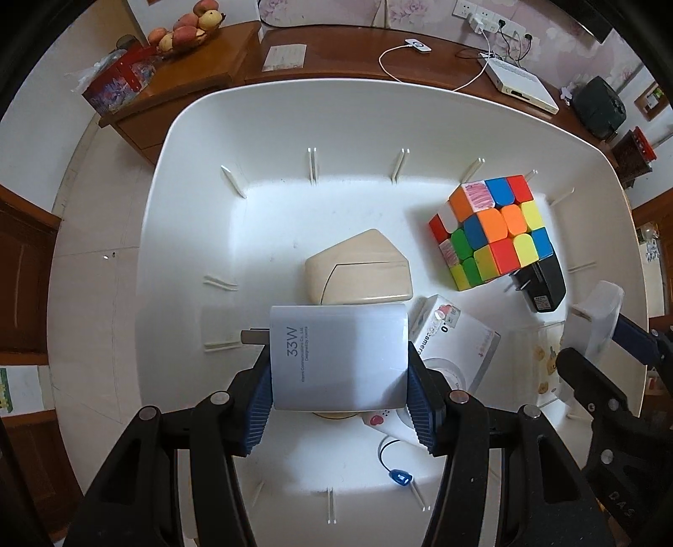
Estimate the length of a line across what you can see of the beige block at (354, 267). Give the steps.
Actual size: about 5.8 cm
Opposite edges: (304, 271), (408, 263)
Apparent size = sqrt((408 - 304)^2 + (271 - 263)^2) = 104 px
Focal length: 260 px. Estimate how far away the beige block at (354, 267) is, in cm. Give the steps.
Distance = focal length * actual size / apparent size = 260 * 5.8 / 104 = 14.5 cm
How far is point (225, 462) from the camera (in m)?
0.048
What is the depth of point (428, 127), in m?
0.121
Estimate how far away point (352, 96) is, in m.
0.101
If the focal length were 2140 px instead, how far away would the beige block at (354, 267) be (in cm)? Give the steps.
Distance = focal length * actual size / apparent size = 2140 * 5.8 / 104 = 119.3 cm
